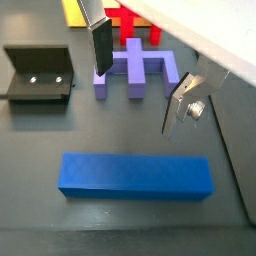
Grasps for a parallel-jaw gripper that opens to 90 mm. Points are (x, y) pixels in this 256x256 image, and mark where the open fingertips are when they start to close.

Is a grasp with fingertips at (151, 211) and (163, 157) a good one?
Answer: Yes

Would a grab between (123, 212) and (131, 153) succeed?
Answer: Yes

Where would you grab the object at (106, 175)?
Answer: [[130, 150], [134, 216]]

